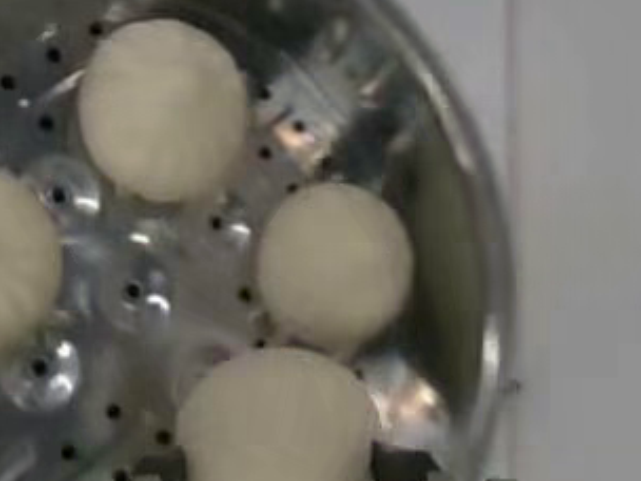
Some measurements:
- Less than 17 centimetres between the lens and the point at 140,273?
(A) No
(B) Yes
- (A)
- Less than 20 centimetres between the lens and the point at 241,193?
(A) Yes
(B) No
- (B)
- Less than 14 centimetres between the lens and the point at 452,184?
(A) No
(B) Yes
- (A)
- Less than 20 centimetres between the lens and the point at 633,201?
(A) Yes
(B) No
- (B)
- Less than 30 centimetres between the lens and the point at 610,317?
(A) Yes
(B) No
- (B)
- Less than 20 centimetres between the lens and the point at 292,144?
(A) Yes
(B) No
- (B)
